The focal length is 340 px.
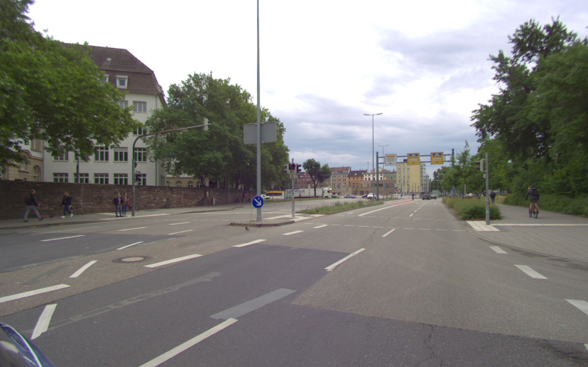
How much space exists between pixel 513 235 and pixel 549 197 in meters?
18.8

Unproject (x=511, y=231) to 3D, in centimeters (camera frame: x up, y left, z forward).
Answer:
(-178, -834, 1279)

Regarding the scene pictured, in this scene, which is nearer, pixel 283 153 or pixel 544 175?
pixel 544 175

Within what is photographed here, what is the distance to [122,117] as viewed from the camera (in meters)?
23.6

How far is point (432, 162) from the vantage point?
1922 inches

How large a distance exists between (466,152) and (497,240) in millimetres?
19660

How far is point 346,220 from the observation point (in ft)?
58.0

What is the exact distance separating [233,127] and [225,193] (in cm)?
1019

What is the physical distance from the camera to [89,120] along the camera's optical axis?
1998 centimetres

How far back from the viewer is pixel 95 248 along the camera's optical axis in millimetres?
8334

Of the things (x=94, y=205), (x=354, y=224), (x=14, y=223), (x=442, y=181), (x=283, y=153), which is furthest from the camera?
(x=442, y=181)

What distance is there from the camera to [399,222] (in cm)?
1707

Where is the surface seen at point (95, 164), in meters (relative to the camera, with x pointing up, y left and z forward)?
(2.44, 26.06, 44.71)

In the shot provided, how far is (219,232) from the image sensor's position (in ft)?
39.0

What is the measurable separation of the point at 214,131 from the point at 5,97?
97.2 feet

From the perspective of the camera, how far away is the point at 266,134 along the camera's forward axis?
53.4ft

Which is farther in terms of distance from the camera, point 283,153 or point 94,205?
point 283,153

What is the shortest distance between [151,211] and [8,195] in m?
9.96

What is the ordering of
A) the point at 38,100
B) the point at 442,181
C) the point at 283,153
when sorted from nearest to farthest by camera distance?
the point at 38,100 → the point at 283,153 → the point at 442,181

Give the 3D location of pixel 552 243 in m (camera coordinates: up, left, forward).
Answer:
(-1.74, -7.71, 9.92)

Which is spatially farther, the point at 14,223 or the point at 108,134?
the point at 108,134

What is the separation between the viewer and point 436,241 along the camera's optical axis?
10.5m

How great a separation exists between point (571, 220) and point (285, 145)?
1621 inches
